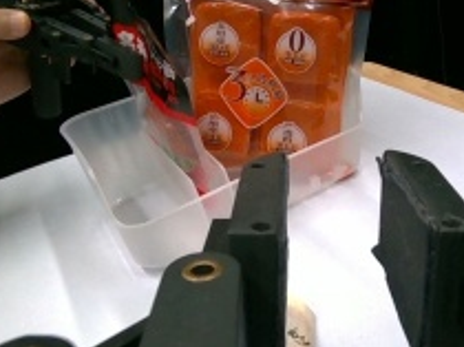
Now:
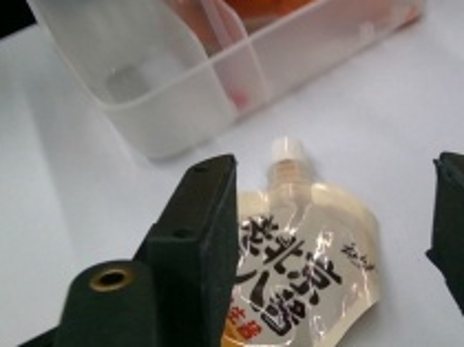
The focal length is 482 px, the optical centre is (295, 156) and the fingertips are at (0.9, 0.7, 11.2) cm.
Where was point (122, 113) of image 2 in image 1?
[132, 231]
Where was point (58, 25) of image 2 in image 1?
[89, 164]
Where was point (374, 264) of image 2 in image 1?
[310, 341]
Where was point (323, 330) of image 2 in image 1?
out of view
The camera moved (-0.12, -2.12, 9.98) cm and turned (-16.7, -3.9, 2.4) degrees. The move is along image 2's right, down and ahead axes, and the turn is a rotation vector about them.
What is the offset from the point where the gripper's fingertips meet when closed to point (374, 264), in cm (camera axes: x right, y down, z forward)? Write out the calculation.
Same point in image 1: (310, 341)
Lens distortion: small
Corrected for the turn = (310, 341) rotated by (16.7, 3.9, -2.4) degrees = (346, 191)
Disparity in y = 191 - 264 = -73 px
Pixels from centre = 191 - 156 = 35 px
Depth = (focal length * move down - pixels from centre * move ahead) / disparity = (482 * (-2.12) - 35 * 9.98) / (-73) = (-1021.84 - 349.3) / (-73) = -1371.14 / (-73) = 18.8 cm
Right of the camera = (x - centre x) * depth / focal length = (374 - 295) * 18.8 / 482 = 3.1 cm
Down from the camera = (y - centre y) * depth / focal length = (264 - 156) * 18.8 / 482 = 4.2 cm
From the fingertips = (right, down, depth) - fingertips = (3.1, 4.2, 18.8) - (0.9, 0.7, 11.2) = (2.2, 3.5, 7.6) cm
Between the fingers? no
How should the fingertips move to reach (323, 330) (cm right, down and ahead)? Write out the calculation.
Same point in image 1: out of view, so can't triangulate
Depth ≈ 18.0 cm
Right of the camera = (x - centre x) * depth / focal length = (323 - 295) * 18.0 / 482 = 1.0 cm
Down from the camera = (y - centre y) * depth / focal length = (330 - 156) * 18.0 / 482 = 6.5 cm
From the fingertips = (right, down, depth) - fingertips = (1.0, 6.5, 18.0) - (0.9, 0.7, 11.2) = (0.1, 5.8, 6.8) cm
Between the fingers? no
